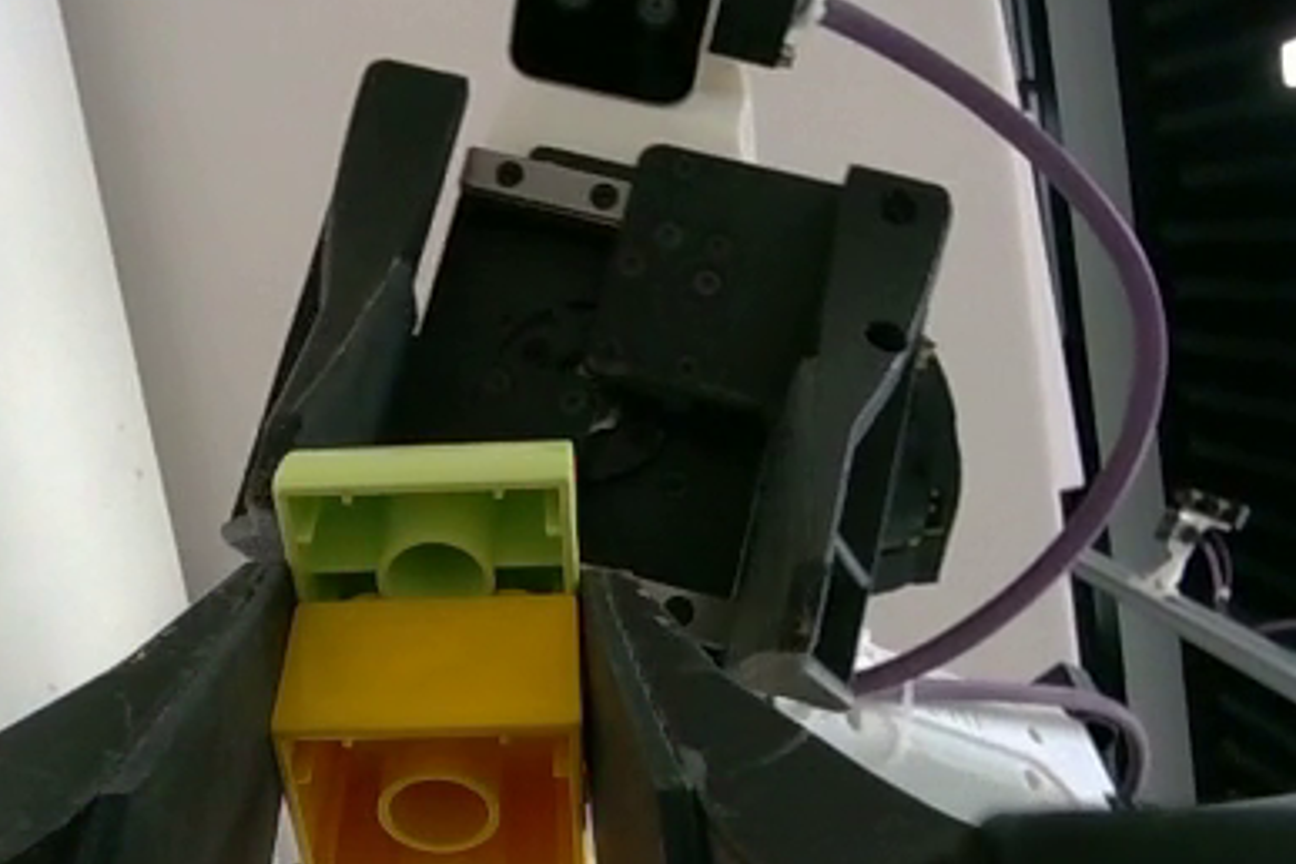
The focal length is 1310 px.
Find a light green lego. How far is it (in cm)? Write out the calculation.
Location: (383, 520)
Endpoints: (280, 525), (574, 516)
Span in the image = sqrt((574 - 280)**2 + (525 - 516)**2) = 294 px
Real span ~ 3.2 cm
Distance from the camera = focal length * real span / span in the image = 1310 * 3.2 / 294 = 14.3 cm
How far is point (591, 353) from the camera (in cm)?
25.7
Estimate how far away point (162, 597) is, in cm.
73.6
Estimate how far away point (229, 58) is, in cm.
77.4
